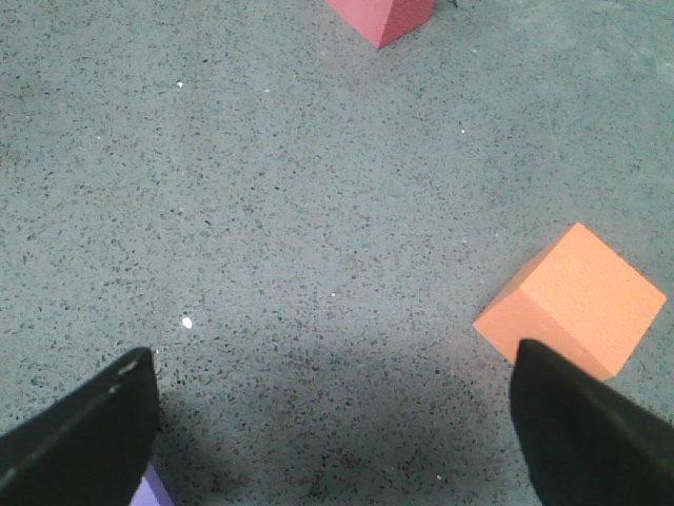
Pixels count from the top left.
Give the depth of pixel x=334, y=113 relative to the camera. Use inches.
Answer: 14.6
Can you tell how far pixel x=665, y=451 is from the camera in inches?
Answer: 2.9
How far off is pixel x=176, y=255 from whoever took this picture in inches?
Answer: 11.8
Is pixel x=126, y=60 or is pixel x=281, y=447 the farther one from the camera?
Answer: pixel x=126, y=60
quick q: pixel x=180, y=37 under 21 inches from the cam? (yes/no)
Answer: Yes.
